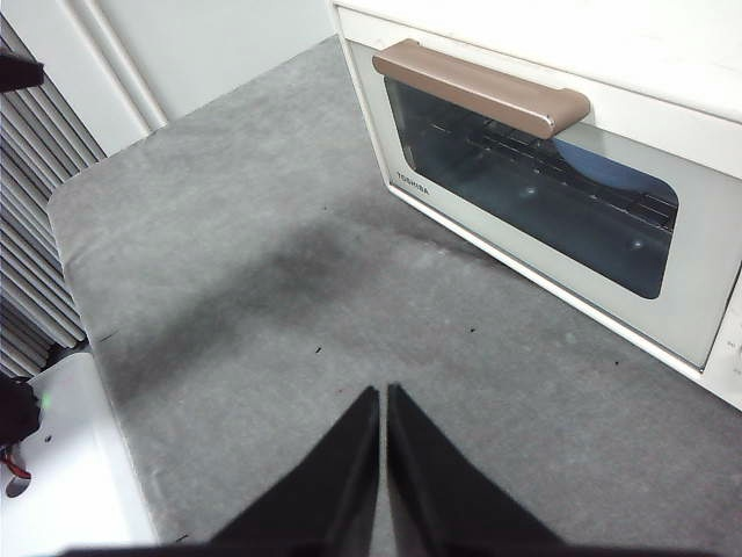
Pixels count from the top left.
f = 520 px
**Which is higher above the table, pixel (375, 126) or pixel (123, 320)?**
Pixel (375, 126)

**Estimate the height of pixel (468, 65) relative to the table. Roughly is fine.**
18 cm

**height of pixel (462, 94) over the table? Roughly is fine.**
17 cm

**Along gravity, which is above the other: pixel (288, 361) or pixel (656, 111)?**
Pixel (656, 111)

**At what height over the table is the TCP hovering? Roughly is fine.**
22 cm

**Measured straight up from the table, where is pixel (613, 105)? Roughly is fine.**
18 cm

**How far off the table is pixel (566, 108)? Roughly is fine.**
18 cm

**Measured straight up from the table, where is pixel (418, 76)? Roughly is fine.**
17 cm

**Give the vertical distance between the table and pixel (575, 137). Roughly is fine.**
15 cm

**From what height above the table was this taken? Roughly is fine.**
33 cm

